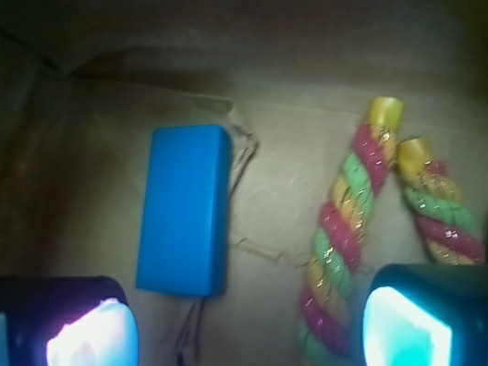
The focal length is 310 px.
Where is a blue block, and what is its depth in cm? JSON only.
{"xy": [181, 261], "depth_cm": 10.6}
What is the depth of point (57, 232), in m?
0.14
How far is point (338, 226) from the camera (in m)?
0.11
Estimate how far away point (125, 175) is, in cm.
13.6
